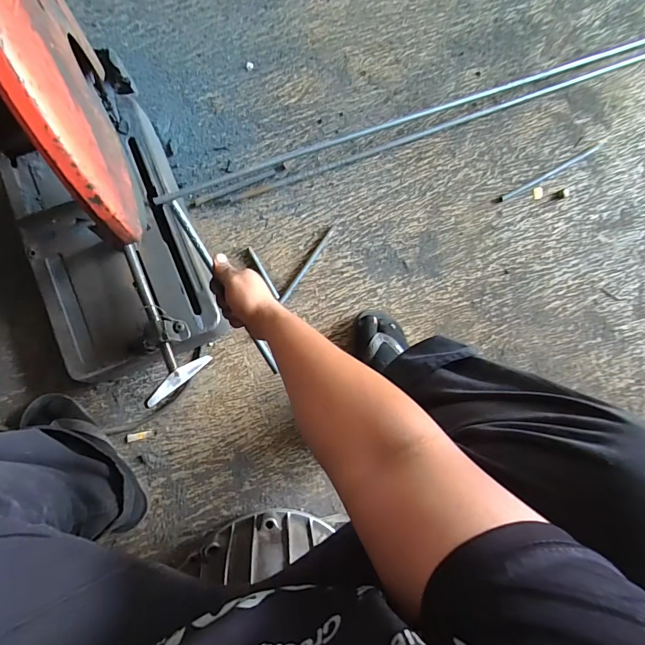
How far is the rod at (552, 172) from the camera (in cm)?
76.6
